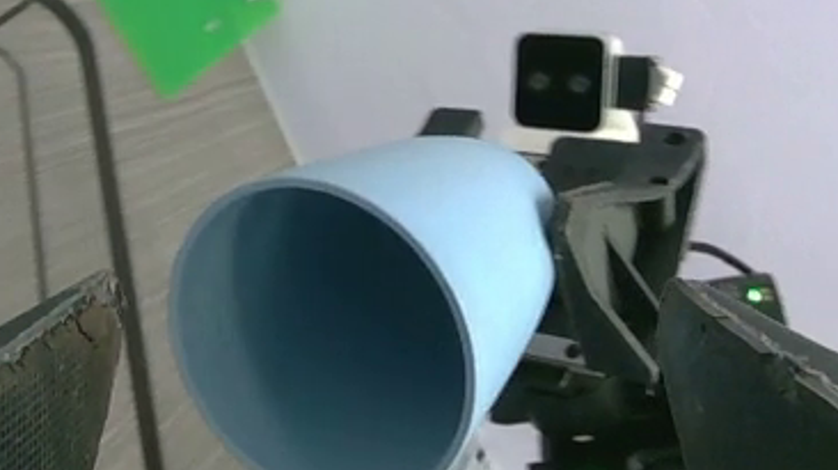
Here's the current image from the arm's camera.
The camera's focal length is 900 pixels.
- What is the depth gap between the gripper fingertips and the light blue cup @ (358, 301), along the approach direction only?
A: 5.2cm
B: 3.0cm
C: 1.8cm
- A
- Relative to the TCP, is the light blue cup @ (358, 301) off to the right?
A: Yes
B: No
- B
